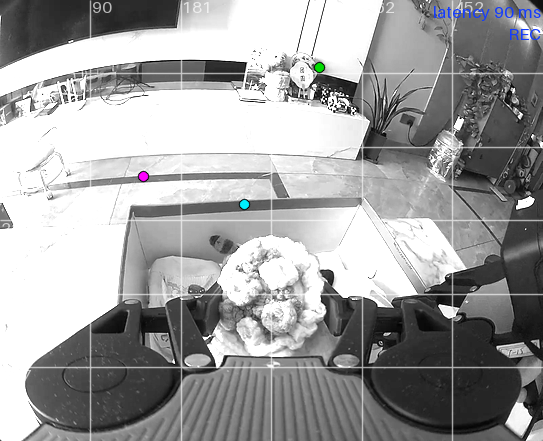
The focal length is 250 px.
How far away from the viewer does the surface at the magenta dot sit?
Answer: 109.6 centimetres.
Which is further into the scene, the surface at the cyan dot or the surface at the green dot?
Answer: The surface at the green dot.
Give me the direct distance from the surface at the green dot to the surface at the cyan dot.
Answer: 148.1 centimetres.
